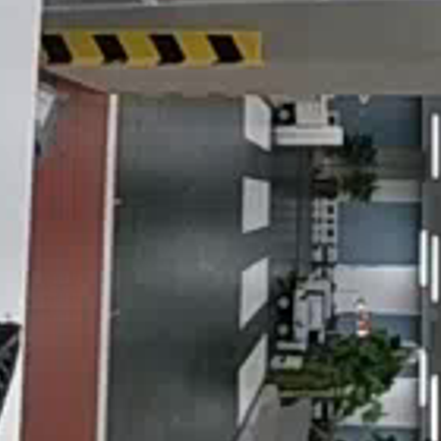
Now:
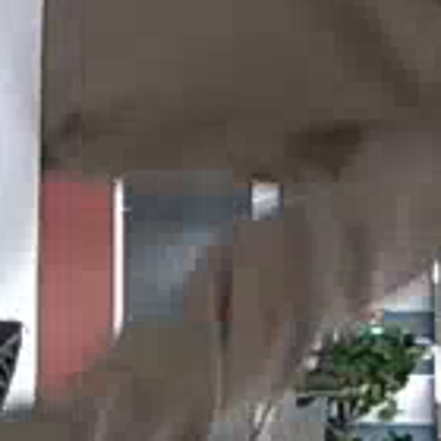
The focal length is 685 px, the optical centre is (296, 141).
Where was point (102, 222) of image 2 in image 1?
[92, 222]
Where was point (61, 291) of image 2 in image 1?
[49, 281]
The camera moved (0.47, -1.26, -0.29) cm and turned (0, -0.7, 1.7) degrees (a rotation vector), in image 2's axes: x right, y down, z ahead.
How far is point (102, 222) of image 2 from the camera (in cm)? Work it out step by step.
Match in image 1: (92, 222)
Lens distortion: small
Without the rotation = (92, 222) rotated by (0, 0.7, -1.7) degrees = (104, 228)
Disparity in y = 228 - 222 = 6 px, too small to triangulate
Depth by eye: about 295.5 cm
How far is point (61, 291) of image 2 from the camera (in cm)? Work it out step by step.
Match in image 1: (49, 281)
Lens distortion: small
Without the rotation = (49, 281) rotated by (0, 0.7, -1.7) degrees = (63, 288)
Disparity in y = 288 - 291 = -3 px, too small to triangulate
Depth by eye: about 253.4 cm
